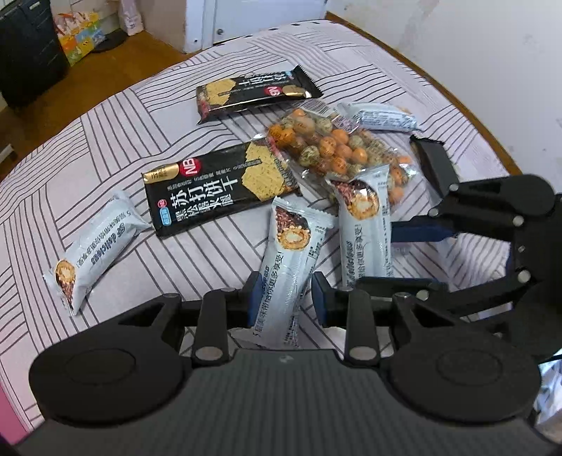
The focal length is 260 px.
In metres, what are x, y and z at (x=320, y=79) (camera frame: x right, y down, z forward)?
(0.047, -0.180, 0.307)

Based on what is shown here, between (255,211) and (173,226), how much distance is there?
0.065 m

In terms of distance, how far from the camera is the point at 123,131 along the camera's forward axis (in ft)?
0.737

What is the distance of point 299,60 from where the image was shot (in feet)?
1.063

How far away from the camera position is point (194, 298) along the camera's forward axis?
17.0 centimetres

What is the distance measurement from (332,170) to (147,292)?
17.8cm

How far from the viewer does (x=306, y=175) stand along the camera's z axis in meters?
0.228

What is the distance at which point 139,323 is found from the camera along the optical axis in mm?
74

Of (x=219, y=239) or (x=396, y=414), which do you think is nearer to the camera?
(x=396, y=414)

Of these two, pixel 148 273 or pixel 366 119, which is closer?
pixel 148 273

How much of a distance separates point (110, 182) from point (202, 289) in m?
0.130

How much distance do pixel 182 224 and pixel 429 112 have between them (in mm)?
368

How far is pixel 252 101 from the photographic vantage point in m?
0.246

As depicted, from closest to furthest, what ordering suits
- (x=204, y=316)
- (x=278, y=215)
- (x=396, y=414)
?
(x=396, y=414) < (x=204, y=316) < (x=278, y=215)

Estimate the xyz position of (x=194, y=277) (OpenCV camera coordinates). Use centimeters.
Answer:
(-6.4, 4.4, 17.6)

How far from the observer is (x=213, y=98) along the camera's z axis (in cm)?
24.5

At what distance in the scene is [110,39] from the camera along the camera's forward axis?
0.961 m

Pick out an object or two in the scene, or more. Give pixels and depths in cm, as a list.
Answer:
- pale blue snack bar [293,260]: 16.8 cm
- small black wrapper [433,165]: 25.9 cm
- bed [105,147]: 21.3 cm
- peanuts [333,146]: 22.8 cm
